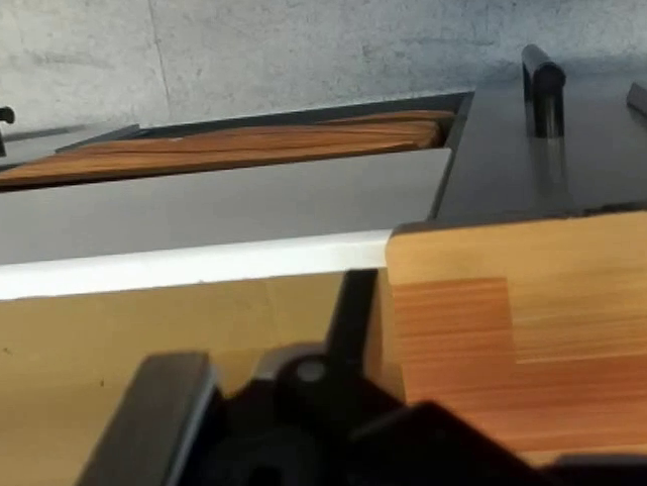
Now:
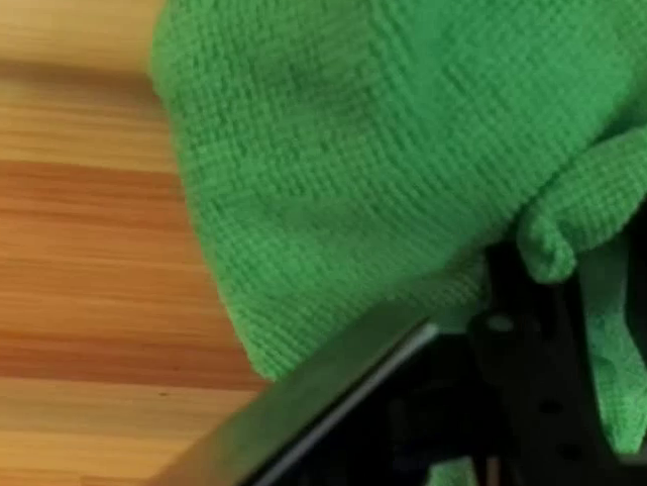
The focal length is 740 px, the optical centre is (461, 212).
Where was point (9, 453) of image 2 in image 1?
out of view
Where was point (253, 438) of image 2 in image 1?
on the gripper
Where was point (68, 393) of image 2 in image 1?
out of view
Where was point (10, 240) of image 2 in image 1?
out of view
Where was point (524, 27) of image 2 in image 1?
out of view
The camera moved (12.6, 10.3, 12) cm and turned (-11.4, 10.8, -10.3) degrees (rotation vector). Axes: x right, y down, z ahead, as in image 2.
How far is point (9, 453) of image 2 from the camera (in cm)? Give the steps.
Match in image 1: out of view, so can't triangulate
Depth ≈ 19.0 cm
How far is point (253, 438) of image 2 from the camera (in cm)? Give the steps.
Match in image 1: it moves with the camera, so can't triangulate
Depth ≈ 9.7 cm
